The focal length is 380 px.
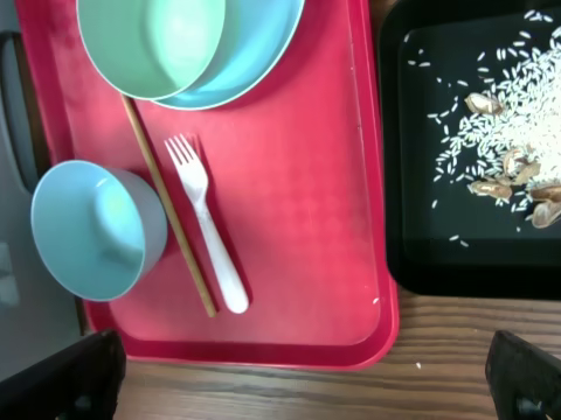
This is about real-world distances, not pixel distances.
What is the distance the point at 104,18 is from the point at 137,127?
0.286 ft

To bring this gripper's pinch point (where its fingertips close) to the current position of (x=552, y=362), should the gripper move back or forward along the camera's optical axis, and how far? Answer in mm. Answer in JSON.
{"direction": "back", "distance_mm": 25}

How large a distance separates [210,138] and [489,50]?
8.45 inches

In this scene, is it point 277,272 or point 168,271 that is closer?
point 277,272

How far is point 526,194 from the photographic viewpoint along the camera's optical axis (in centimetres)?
24.4

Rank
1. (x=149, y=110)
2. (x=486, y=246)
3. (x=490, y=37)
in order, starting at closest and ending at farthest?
1. (x=490, y=37)
2. (x=486, y=246)
3. (x=149, y=110)

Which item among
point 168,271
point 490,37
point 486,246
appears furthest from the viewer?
point 168,271

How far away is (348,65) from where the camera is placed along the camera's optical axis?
270 mm

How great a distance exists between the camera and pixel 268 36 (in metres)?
0.281

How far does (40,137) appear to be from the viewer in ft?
1.225

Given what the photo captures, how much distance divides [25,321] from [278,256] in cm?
24.8

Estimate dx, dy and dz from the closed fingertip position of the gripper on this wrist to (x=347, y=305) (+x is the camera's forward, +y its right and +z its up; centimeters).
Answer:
(21.0, 4.9, -4.3)

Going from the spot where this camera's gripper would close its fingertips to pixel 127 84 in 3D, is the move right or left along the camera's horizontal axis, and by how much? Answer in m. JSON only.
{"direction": "left", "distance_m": 0.123}

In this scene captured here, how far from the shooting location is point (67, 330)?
402 millimetres

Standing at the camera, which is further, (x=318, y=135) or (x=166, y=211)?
(x=166, y=211)

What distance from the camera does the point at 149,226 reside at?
31.8 centimetres

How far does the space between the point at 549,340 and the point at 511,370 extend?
0.768 ft

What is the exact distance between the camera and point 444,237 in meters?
0.268

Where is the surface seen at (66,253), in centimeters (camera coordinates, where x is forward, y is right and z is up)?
(35.3, -19.3, -3.9)

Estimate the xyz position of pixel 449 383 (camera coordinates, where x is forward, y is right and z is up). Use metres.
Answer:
(0.289, 0.133, -0.137)

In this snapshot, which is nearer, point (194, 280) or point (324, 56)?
point (324, 56)

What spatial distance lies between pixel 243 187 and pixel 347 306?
12.9cm

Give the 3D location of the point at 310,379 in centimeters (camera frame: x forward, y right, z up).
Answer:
(33.1, 2.7, -14.9)

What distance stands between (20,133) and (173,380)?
27.6cm

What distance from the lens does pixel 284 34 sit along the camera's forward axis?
0.877 feet

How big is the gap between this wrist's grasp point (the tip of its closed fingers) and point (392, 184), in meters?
0.193

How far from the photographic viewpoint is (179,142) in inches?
12.96
